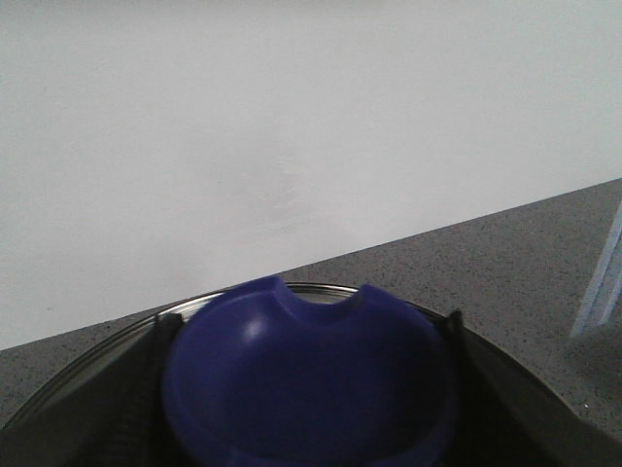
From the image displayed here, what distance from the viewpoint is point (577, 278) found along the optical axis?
1.441ft

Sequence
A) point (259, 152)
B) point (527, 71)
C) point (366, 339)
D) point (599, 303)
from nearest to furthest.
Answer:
point (366, 339) < point (259, 152) < point (599, 303) < point (527, 71)

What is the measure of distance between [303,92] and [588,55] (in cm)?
32.6

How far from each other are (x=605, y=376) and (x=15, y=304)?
16.94 inches

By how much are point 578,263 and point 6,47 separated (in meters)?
0.487

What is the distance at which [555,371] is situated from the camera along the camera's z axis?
34.9 cm

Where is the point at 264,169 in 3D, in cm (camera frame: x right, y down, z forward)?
(-3.8, -3.7, 39.3)

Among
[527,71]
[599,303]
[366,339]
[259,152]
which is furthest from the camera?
[527,71]

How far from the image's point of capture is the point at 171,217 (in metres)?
0.376

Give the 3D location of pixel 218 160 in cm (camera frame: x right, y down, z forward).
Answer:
(-7.2, -4.2, 37.1)

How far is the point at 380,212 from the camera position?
18.41 inches

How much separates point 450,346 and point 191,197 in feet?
1.006

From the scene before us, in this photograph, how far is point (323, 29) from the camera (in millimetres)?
364

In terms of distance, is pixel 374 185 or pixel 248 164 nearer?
pixel 248 164

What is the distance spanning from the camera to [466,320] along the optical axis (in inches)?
15.36

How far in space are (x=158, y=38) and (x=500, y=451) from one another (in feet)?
1.027

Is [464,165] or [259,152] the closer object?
[259,152]

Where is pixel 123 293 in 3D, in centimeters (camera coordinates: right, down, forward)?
(-15.1, 6.4, 38.9)

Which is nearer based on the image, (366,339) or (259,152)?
(366,339)

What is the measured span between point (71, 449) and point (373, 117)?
1.257 feet

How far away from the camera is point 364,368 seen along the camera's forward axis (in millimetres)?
99

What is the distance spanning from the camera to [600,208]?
545 mm

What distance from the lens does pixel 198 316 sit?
3.94 inches
